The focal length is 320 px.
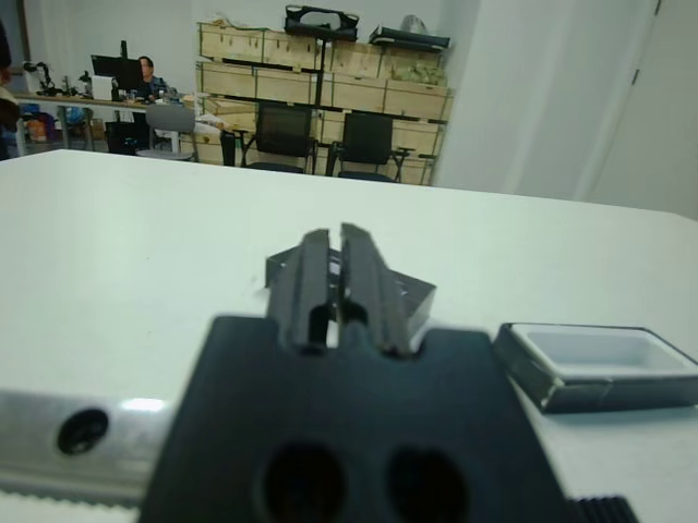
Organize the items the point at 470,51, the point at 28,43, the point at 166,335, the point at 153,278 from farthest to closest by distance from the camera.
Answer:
the point at 28,43, the point at 470,51, the point at 153,278, the point at 166,335

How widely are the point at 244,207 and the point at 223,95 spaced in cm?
247.7

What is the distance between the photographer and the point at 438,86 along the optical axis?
2430mm

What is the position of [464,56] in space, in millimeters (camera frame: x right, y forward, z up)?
(947, 2261, 1463)

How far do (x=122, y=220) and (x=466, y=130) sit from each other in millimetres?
2588

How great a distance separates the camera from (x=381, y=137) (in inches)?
93.34

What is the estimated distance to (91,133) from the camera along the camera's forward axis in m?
3.540

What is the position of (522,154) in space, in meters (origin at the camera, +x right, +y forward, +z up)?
(1.456, 2.422, 0.823)

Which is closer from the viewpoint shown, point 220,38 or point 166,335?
point 166,335

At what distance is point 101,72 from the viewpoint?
105.10 inches

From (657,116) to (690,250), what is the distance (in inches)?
92.96

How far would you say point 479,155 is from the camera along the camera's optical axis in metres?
2.454

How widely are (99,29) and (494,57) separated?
11.585 ft

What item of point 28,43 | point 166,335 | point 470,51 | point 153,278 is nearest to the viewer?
point 166,335

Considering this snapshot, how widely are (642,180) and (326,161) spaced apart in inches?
84.72

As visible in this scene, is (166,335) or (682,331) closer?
(166,335)

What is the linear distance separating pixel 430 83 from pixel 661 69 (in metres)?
1.466

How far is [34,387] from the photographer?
140 mm

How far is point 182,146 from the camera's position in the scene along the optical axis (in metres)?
2.463

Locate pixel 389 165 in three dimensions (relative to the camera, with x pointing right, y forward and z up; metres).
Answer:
(0.477, 2.552, 0.780)

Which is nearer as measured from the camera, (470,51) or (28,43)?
(470,51)

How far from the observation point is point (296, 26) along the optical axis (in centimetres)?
230.4

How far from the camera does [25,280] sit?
21.4cm
